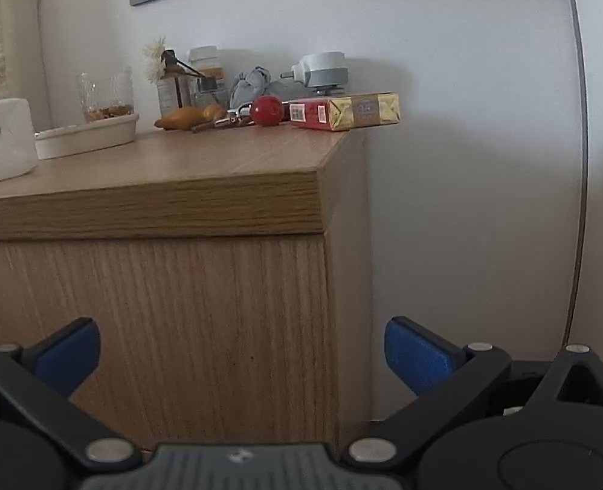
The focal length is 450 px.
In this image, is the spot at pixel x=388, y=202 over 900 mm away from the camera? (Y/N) N
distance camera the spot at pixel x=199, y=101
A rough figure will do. 529 mm
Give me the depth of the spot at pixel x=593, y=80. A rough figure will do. 462 mm
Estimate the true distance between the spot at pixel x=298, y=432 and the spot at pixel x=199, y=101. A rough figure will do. 434 mm
